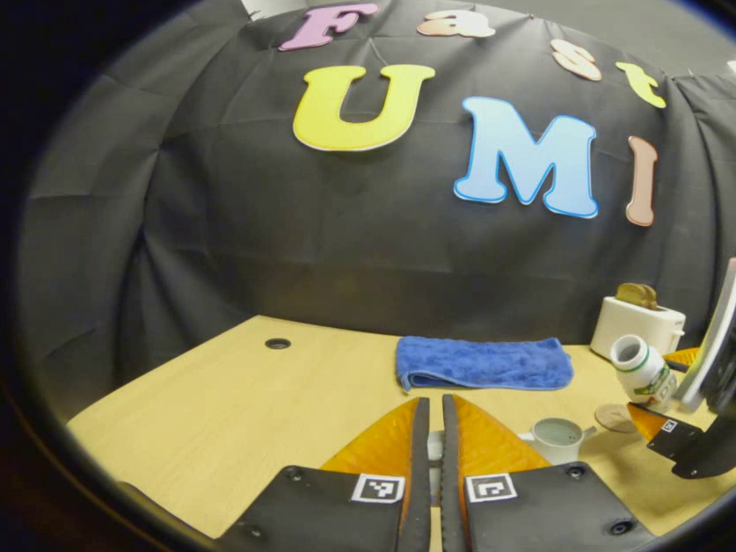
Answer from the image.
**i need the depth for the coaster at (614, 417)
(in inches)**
Approximately 10.7 inches

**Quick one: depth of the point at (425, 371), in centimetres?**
Approximately 46.4 centimetres

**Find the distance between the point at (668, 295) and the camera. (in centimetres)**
Approximately 51.8 centimetres

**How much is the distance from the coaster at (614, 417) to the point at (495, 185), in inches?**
Approximately 24.6 inches

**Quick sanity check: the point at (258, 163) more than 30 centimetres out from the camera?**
Yes

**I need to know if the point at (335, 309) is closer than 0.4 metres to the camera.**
No

